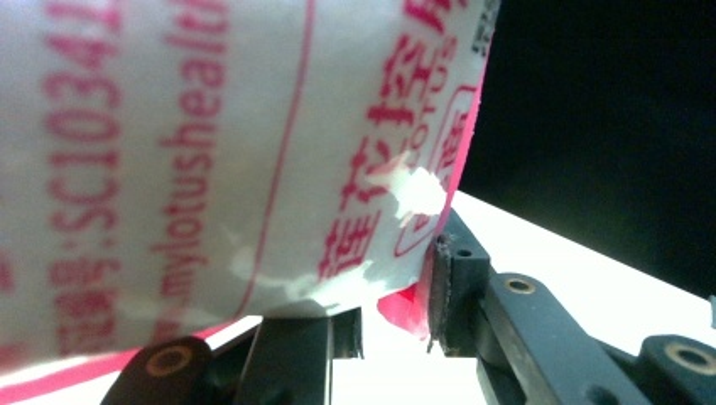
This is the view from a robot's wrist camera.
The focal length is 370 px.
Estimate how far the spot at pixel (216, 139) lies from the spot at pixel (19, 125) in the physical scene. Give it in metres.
0.018 meters
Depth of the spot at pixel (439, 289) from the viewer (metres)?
0.077 meters
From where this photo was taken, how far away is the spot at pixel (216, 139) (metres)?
0.043 meters
